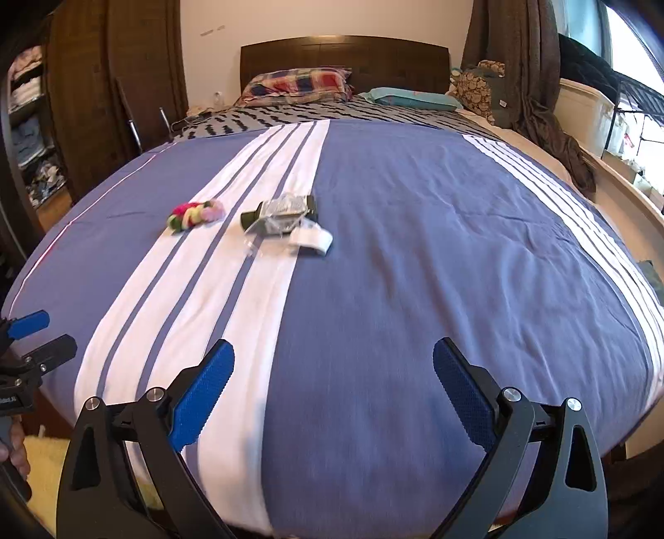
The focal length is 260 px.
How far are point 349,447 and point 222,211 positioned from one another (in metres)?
0.30

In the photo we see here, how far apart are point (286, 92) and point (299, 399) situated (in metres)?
1.54

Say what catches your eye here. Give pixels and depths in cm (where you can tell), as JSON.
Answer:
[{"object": "flat teal pillow", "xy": [409, 98], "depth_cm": 113.2}, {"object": "wide bed", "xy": [415, 257], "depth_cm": 22.7}, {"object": "small white folded scrap", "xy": [316, 243], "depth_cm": 22.6}, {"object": "dark wooden headboard", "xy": [345, 56], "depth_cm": 126.5}, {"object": "dark wooden wardrobe", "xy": [104, 91]}]

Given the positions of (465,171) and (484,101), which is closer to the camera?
(465,171)

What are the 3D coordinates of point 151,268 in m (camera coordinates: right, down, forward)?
(-0.205, -0.006, 0.239)

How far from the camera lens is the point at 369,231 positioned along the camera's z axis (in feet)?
0.86

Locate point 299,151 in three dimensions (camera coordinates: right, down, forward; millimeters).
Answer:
(-68, -255, 488)

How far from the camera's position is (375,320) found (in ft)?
0.59

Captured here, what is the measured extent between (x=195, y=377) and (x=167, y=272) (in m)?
0.20

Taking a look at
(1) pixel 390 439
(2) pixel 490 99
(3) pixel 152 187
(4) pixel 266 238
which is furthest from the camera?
(2) pixel 490 99

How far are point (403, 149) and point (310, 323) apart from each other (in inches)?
18.57

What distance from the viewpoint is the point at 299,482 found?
108 millimetres

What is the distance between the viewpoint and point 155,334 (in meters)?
0.17

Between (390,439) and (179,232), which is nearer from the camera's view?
(390,439)

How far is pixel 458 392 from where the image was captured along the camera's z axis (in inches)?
3.19

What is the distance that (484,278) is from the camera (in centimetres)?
20.5

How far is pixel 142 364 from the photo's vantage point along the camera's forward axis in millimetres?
151

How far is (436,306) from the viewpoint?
183 millimetres
